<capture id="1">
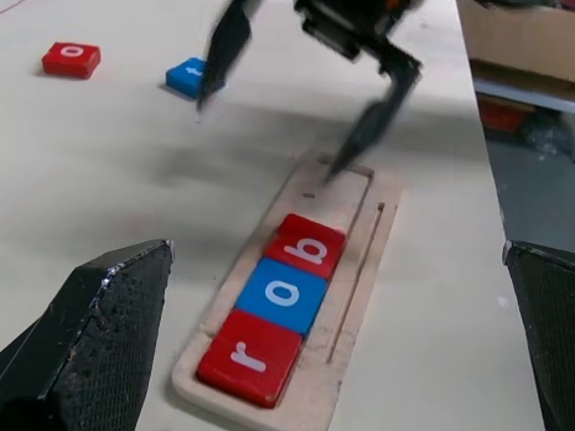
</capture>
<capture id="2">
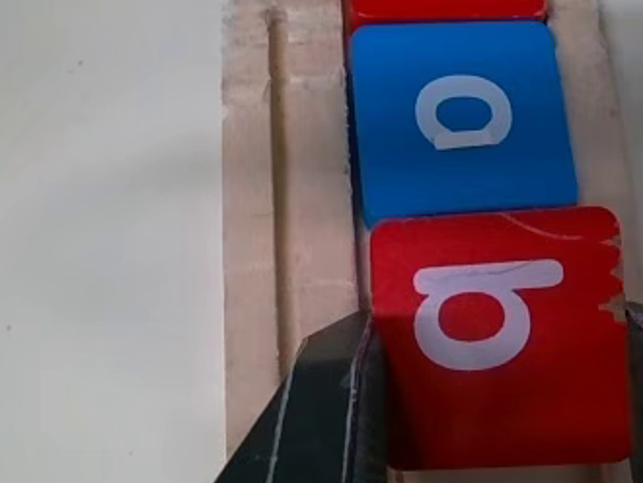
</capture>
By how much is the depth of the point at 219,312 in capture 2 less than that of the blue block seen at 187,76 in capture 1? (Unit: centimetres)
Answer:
20.8 centimeters.
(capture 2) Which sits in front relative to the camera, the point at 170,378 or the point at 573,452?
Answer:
The point at 573,452.
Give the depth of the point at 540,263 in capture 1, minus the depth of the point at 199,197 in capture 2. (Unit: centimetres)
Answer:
-4.2 centimeters.
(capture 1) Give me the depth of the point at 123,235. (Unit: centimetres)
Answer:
23.5 centimeters.
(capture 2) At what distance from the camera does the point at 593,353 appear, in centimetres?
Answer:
9.0 centimeters.
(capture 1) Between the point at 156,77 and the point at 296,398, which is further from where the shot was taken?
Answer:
The point at 156,77.
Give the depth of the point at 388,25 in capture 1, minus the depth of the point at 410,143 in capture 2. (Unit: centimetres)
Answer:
11.4 centimeters.
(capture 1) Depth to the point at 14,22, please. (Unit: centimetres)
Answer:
37.8 centimeters.
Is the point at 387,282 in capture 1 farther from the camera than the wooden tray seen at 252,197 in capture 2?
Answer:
Yes.
